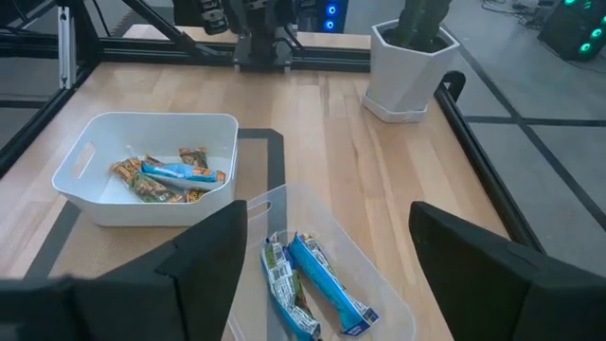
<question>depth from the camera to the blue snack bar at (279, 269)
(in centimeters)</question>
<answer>34.4 centimetres.</answer>
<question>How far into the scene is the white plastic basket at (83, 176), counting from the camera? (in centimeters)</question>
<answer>38.7 centimetres.</answer>
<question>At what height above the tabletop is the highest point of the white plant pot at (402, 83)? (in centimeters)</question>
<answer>13.2 centimetres.</answer>
